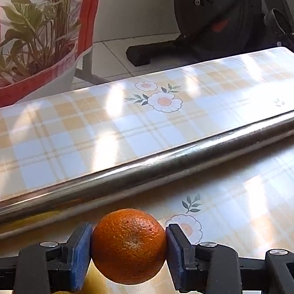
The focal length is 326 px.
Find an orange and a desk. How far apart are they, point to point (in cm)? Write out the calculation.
Orange: pixel (128, 246), depth ≈ 12.5 cm
Desk: pixel (285, 207), depth ≈ 27.3 cm
Gap across the image ≈ 14.7 cm
Depth gap = 27.3 - 12.5 = 14.8 cm
Straight-line distance = √(gap across the image² + depth gap²) = √(14.7² + 14.8²) = 20.9 cm
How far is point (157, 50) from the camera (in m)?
1.311
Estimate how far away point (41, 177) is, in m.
0.271
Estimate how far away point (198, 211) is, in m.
0.263
